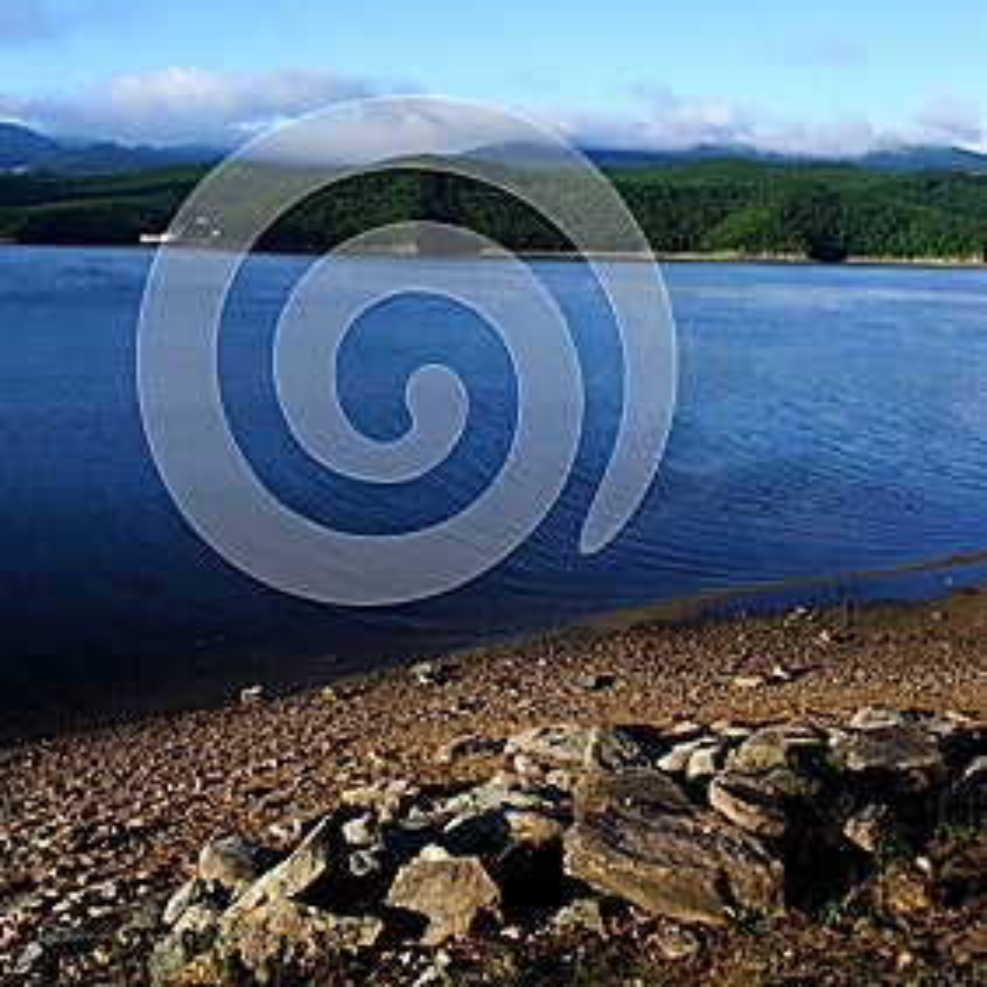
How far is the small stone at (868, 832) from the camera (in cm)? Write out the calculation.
Endpoints: (871, 803), (872, 855)
Physical size ≈ 28.2 cm
Apparent size = sqrt((872 - 871)^2 + (855 - 803)^2) = 52 px
Focal length ≈ 1290 px
Distance from the camera = focal length * physical size / apparent size = 1290 * 28.2 / 52 = 699.6 cm
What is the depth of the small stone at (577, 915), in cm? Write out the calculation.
Endpoints: (552, 919), (604, 919)
Physical size ≈ 25.3 cm
Apparent size = 604 - 552 = 52 px
Distance from the camera = focal length * physical size / apparent size = 1290 * 25.3 / 52 = 627.6 cm
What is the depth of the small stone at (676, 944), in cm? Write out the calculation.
Endpoints: (652, 942), (701, 942)
Physical size ≈ 23.0 cm
Apparent size = 701 - 652 = 49 px
Distance from the camera = focal length * physical size / apparent size = 1290 * 23.0 / 49 = 605.5 cm
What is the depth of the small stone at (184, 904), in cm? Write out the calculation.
Endpoints: (200, 881), (162, 922)
Physical size ≈ 31.3 cm
Apparent size = sqrt((200 - 162)^2 + (922 - 881)^2) = 56 px
Distance from the camera = focal length * physical size / apparent size = 1290 * 31.3 / 56 = 721.0 cm
